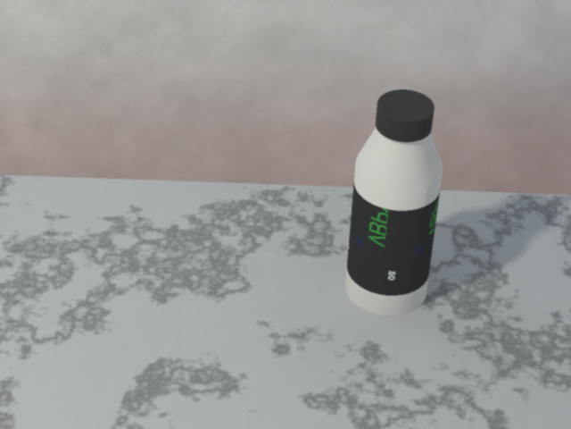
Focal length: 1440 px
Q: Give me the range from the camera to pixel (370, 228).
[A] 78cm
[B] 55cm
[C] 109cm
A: [A] 78cm
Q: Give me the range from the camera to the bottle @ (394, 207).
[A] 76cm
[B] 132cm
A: [A] 76cm
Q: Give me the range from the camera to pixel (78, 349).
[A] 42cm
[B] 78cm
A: [B] 78cm
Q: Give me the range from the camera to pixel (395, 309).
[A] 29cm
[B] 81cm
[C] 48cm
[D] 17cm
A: [B] 81cm
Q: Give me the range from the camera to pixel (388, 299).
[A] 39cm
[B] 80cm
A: [B] 80cm
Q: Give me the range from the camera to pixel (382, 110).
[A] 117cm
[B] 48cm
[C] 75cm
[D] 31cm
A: [C] 75cm
